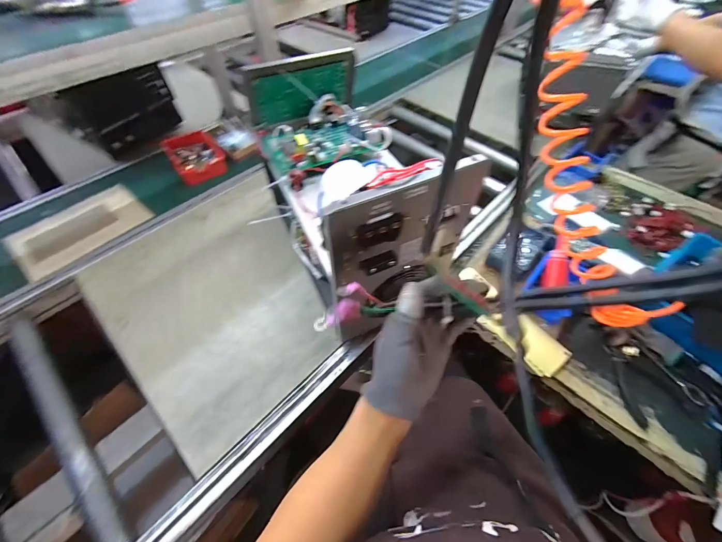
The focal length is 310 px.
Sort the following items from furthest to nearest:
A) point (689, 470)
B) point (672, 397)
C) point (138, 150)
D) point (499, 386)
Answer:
1. point (138, 150)
2. point (499, 386)
3. point (672, 397)
4. point (689, 470)

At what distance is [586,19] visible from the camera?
1064 millimetres

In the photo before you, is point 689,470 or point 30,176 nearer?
point 689,470

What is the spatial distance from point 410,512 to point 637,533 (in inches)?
32.58

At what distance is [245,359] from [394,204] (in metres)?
0.46

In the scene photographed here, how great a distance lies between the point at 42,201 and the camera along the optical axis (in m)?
0.84

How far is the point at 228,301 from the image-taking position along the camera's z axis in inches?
28.08

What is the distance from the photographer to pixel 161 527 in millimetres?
483

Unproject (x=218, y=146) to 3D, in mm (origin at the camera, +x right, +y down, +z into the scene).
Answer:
(-470, -410, 1015)

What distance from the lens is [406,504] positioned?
1.221 ft

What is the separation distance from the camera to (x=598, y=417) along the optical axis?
57.3cm

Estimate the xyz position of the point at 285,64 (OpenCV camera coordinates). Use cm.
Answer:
(-14.2, -38.6, 57.6)

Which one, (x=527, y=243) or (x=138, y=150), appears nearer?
(x=527, y=243)

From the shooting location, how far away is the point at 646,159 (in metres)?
1.13

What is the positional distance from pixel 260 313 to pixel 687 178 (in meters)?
1.39

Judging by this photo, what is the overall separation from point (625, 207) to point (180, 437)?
3.926 feet

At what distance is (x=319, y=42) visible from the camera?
1782 mm

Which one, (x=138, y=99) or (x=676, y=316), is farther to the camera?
(x=138, y=99)

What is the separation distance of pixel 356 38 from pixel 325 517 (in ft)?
6.79

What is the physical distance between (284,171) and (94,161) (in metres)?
0.90

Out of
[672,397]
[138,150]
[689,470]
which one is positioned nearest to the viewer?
[689,470]

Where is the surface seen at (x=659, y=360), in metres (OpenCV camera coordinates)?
(0.582, 0.174, 0.601)

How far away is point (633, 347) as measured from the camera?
61.6 cm
